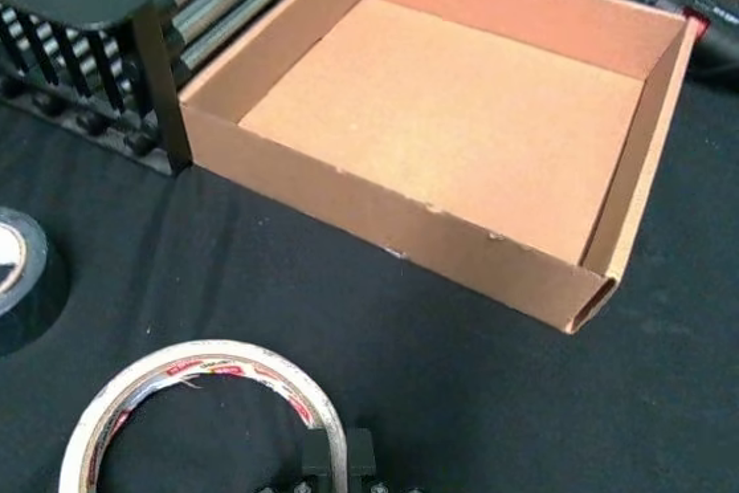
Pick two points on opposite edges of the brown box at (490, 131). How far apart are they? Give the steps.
Actual size ~ 20.0 cm
Endpoints: (231, 47), (650, 183)
Size in the image = sqrt((650 - 231)**2 + (183 - 47)**2) = 441 px
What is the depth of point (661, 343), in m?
0.21
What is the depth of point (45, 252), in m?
0.21
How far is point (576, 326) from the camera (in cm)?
21.0
